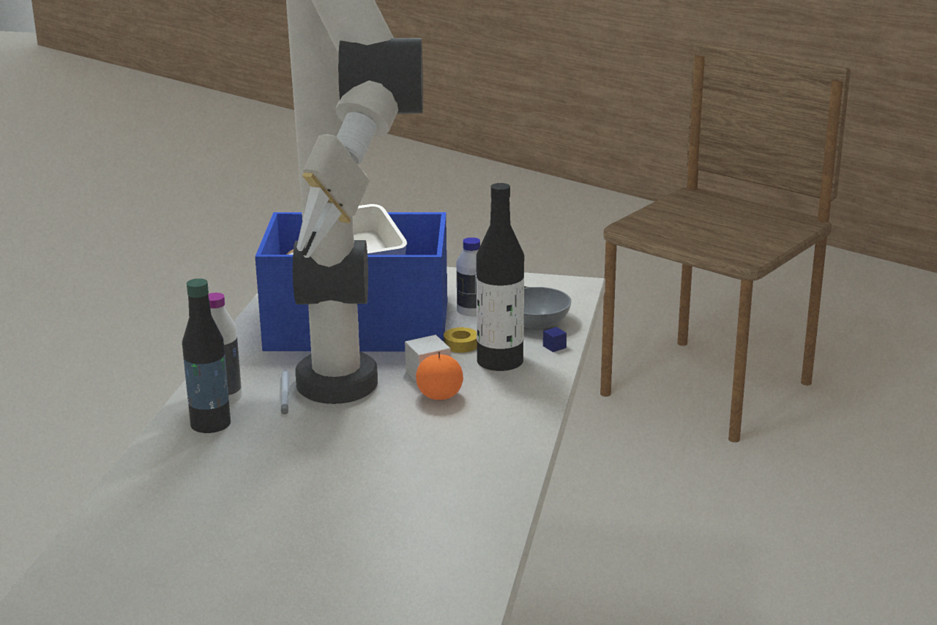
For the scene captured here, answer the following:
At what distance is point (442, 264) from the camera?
2.306 m

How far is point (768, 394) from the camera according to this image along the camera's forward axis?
3.678m

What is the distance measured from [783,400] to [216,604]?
7.333ft

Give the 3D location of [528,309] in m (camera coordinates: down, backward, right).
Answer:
(-0.006, -2.462, 0.104)

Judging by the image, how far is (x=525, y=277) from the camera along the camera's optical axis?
8.573 feet

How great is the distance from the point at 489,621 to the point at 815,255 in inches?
84.19

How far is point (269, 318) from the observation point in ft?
7.608

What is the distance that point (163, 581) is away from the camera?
1.762 metres

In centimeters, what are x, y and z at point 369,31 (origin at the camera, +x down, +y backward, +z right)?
(-36.4, -183.3, -12.9)

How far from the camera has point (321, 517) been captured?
6.198 feet

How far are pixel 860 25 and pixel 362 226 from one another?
2.423 metres

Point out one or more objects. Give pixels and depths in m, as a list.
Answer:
- marker (285,392): 2.188 m
- bottle (467,277): 2.433 m

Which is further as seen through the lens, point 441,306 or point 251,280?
point 251,280

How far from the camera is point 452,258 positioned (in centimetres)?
452.7

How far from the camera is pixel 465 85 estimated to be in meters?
5.368

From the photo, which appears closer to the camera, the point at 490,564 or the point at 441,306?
the point at 490,564

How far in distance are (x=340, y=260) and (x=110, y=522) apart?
508 mm

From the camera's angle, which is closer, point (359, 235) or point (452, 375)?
point (452, 375)
